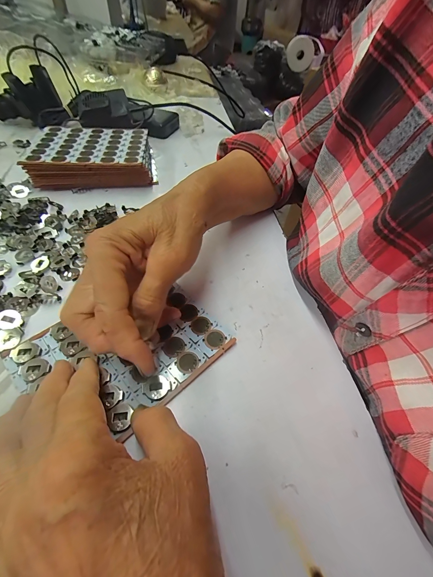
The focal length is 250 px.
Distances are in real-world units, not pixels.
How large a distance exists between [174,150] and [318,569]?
521 millimetres

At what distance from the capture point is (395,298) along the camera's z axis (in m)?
0.155

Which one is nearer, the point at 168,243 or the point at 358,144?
the point at 168,243

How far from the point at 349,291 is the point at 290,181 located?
17.7cm

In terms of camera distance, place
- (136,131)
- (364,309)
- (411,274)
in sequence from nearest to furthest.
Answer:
(411,274) < (364,309) < (136,131)

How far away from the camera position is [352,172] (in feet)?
0.668

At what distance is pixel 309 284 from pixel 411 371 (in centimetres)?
9.8

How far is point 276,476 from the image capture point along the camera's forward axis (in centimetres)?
16.5

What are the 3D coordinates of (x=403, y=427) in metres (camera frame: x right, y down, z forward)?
(0.113, 0.084, 0.154)

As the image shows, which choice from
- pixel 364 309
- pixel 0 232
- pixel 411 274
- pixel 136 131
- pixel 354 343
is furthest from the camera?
pixel 136 131

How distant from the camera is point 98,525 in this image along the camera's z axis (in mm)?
93

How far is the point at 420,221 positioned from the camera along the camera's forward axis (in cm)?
13.3

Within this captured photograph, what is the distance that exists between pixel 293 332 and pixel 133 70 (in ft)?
2.207

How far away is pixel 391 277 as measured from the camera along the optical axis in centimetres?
16.1

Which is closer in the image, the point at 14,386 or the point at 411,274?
the point at 411,274

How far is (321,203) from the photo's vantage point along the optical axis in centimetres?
23.8

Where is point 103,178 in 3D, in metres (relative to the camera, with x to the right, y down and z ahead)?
(-0.150, -0.147, 0.339)

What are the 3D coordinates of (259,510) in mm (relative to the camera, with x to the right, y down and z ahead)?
(26, 134, 154)

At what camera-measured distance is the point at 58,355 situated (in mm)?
203

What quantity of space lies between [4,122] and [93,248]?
50.3 centimetres

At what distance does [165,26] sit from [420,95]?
1.817 metres

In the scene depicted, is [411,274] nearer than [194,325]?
Yes

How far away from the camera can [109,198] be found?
34.3 centimetres
